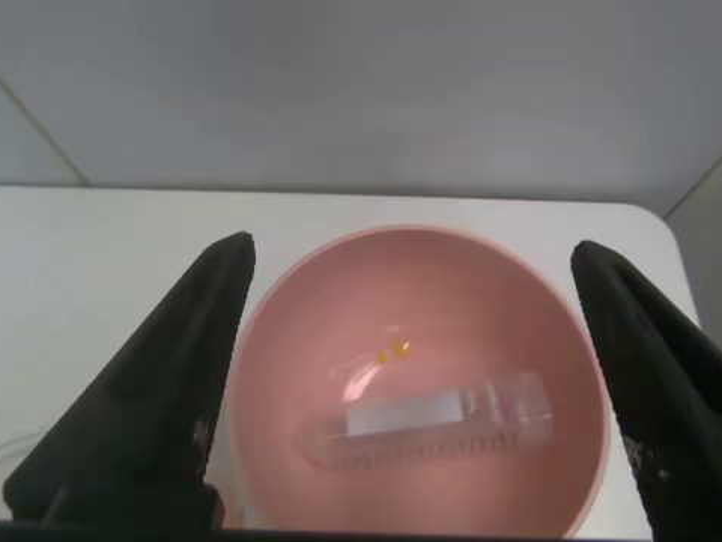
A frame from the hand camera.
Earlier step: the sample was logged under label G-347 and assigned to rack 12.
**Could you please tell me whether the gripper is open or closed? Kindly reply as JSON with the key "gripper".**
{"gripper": "open"}

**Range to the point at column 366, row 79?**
around 24.2 cm

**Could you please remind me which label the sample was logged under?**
Label G-347.

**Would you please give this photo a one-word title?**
Bowl

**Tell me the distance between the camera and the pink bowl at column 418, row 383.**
around 25.4 cm

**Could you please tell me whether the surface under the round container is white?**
Yes, it is white.

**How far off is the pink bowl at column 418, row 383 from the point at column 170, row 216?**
around 18.9 cm

